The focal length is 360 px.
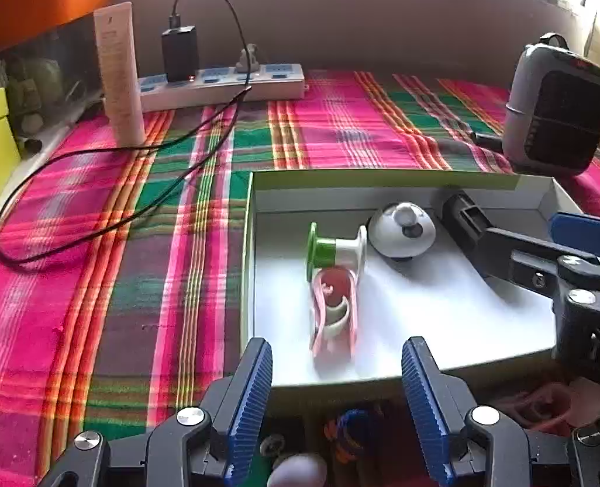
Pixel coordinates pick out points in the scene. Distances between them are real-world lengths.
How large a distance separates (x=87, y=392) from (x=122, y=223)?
0.125 metres

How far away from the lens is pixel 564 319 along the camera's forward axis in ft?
0.222

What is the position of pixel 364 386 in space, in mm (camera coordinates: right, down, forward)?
(24, 55, 130)

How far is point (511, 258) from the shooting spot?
0.111 m

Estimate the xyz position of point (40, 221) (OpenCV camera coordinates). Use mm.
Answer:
(-222, -21, 249)

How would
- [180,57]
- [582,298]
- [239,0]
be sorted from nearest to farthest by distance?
[582,298]
[180,57]
[239,0]

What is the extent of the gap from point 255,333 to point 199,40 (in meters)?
0.522

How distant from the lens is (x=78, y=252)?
22.5 cm

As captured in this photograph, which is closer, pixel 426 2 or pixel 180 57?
pixel 180 57

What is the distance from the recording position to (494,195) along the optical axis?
0.824 feet

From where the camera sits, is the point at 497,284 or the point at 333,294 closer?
the point at 333,294

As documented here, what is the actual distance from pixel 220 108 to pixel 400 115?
20.9 centimetres

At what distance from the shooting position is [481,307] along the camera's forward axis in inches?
7.59

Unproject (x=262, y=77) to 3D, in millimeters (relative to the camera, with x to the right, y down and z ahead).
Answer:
(-48, -200, 401)

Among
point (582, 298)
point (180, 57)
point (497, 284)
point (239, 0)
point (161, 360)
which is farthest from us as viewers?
point (239, 0)

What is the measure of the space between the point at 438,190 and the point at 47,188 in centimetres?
34.7

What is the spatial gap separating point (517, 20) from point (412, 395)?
28.36 inches

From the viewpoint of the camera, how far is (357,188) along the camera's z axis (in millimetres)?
241

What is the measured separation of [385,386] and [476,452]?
0.071 metres

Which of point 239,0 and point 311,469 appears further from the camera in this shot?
point 239,0

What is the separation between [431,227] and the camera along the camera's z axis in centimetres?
21.4

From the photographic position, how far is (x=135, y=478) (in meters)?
0.064

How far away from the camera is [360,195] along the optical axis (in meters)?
0.245
